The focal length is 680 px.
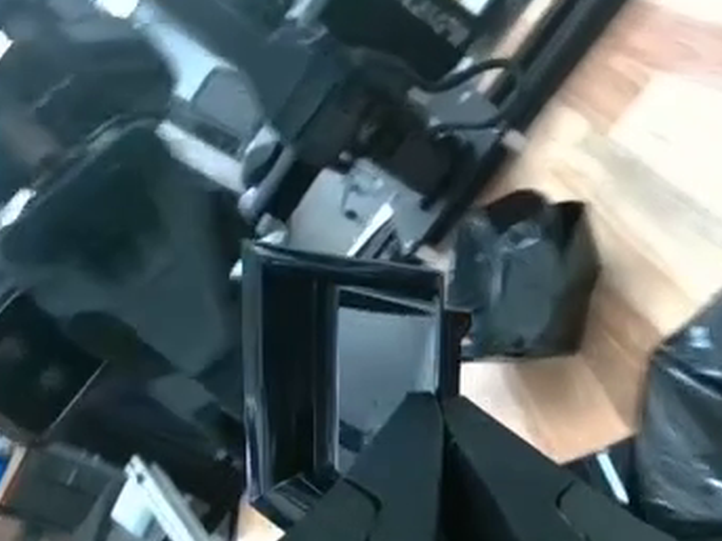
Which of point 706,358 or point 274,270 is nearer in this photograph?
point 274,270

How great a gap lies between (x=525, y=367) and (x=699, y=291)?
0.350 ft

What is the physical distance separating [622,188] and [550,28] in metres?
0.217

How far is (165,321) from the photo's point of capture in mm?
208

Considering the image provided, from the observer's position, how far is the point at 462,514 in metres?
0.084

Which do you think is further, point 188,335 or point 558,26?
point 558,26

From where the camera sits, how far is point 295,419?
138mm

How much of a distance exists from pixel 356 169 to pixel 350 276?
408 millimetres

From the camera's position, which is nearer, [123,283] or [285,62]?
[123,283]

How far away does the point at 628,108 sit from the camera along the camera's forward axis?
1.329ft

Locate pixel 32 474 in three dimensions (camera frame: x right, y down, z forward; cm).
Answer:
(-148.8, 92.7, 305.7)

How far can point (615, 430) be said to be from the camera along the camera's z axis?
0.281 metres

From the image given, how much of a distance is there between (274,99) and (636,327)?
310mm

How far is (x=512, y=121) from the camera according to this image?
51.0cm

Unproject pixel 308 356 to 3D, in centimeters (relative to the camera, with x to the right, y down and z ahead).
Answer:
(-1.1, 1.7, 13.7)

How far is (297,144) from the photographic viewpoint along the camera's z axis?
503 mm

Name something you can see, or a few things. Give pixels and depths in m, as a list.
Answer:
- plate (342, 373): 0.134 m

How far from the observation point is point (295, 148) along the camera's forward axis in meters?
0.505
